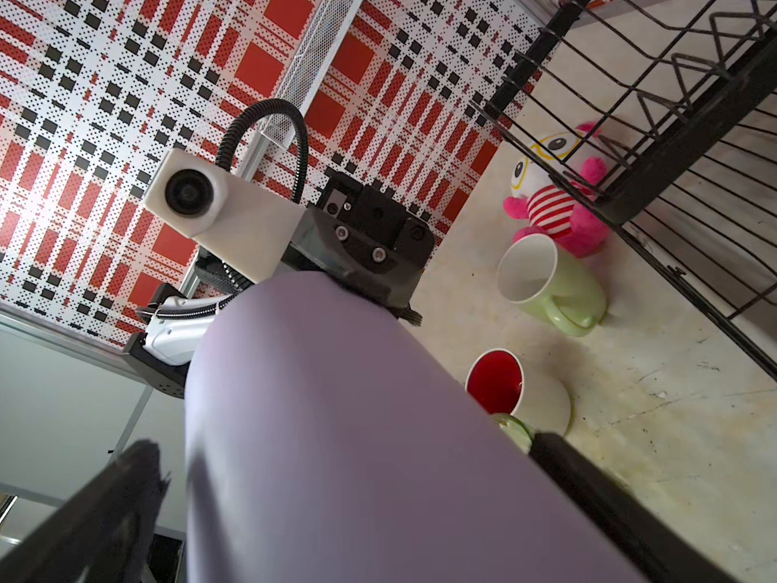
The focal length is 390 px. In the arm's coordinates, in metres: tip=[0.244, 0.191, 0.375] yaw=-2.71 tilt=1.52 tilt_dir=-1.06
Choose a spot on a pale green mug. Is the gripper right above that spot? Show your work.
Pale green mug: pixel (551, 285)
Going straight down, the gripper lands at: (343, 470)
Error right in the image ~ 0.002 m
Error up in the image ~ 0.275 m
Image right, in the arm's axes = (cos(yaw), sin(yaw)) = (cos(-2.71), sin(-2.71)) = (-0.908, -0.418)
Image up, in the arm's axes = (-sin(yaw), cos(yaw)) = (0.418, -0.908)
Move = error right * image right + error up * image up = 0.002 * (-0.908, -0.418) + 0.275 * (0.418, -0.908) = (0.113, -0.251) m
New position = tip + move = (0.244, 0.191) + (0.113, -0.251) = (0.357, -0.060) m
Distance to move = sqrt(0.113**2 + (-0.251)**2) = 0.275 m
Lined up (within 0.02 m)? 0.275 >= 0.02, so no
